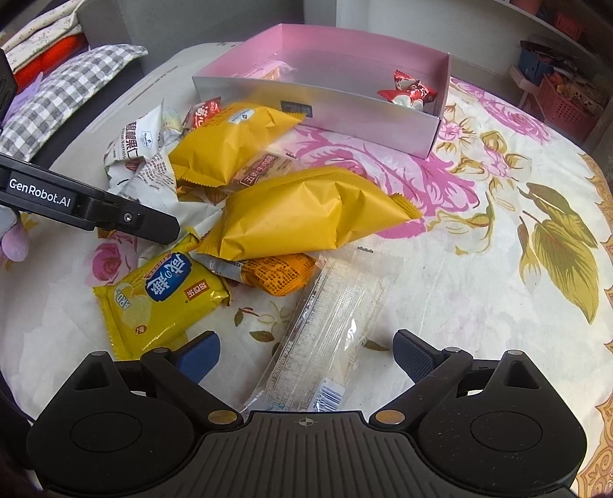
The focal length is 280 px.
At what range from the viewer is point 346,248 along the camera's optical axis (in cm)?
18.9

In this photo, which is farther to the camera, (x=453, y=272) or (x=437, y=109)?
(x=437, y=109)

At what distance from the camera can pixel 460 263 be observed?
185 mm

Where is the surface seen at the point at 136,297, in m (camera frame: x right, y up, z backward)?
(-0.107, -0.021, -0.156)

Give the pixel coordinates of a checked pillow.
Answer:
(57,95)

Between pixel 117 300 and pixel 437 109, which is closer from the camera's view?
pixel 117 300

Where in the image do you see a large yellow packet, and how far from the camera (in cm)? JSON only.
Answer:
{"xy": [306, 210], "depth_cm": 15.2}

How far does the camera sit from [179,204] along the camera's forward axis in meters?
0.177

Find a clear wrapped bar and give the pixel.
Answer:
[333,325]

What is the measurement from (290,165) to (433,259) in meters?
0.123

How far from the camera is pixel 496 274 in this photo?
0.592 ft

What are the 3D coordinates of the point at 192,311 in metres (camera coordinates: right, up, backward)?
(-0.068, -0.028, -0.159)

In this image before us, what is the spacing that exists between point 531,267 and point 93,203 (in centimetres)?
29.7

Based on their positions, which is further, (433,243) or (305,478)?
(433,243)

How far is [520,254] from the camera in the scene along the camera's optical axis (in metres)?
0.187

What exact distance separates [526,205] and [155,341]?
1.059 ft

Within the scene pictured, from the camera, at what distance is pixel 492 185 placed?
219 millimetres

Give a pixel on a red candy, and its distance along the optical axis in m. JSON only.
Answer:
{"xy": [408, 92], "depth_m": 0.225}

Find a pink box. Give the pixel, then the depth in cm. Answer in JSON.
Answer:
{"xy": [367, 115], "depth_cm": 21.5}

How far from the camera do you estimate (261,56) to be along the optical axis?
32.7 centimetres

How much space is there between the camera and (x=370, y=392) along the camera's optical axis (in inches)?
5.85

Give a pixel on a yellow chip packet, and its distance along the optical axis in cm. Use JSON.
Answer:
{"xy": [164, 295], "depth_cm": 15.9}

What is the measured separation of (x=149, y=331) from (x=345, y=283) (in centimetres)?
11.9
